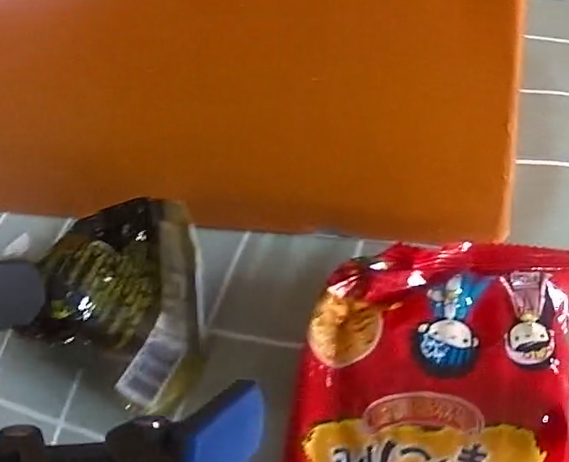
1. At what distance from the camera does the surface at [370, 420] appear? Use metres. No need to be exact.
0.13
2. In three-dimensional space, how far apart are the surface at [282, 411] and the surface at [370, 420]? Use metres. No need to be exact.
0.07
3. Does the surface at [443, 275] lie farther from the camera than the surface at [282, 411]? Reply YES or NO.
NO.
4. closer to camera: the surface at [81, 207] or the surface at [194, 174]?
surface at [194, 174]
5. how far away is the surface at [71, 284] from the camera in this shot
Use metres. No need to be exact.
0.20
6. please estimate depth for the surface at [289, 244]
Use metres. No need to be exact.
0.23
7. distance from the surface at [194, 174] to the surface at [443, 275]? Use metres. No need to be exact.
0.11
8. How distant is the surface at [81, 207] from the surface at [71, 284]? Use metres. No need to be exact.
0.07
